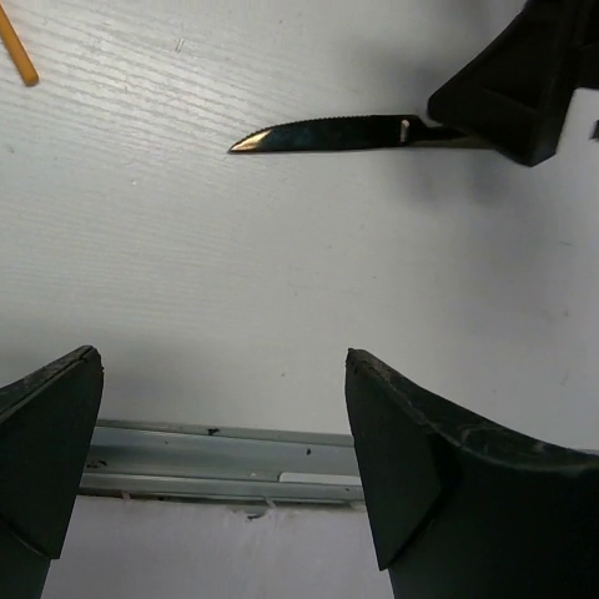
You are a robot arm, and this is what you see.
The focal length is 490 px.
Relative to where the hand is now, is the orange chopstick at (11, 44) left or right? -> Left
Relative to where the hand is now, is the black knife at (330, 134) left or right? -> Right
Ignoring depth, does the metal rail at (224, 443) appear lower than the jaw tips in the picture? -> Yes
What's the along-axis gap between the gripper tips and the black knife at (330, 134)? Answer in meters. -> 0.170 m
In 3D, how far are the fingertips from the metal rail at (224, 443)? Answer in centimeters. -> 16.7 cm
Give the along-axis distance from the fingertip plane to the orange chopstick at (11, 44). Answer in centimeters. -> 15.0 cm
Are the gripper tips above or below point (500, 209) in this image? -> Below
